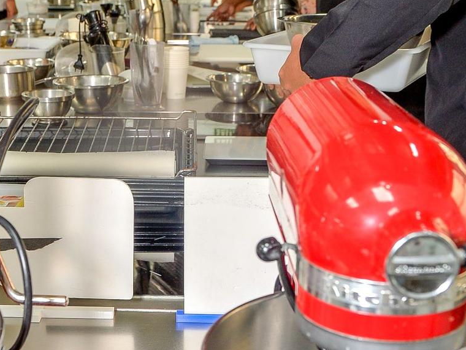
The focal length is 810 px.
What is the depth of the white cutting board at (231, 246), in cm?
109.7
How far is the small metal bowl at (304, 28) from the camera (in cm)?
176.9
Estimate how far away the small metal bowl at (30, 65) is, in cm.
196.4
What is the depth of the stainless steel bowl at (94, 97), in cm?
160.7
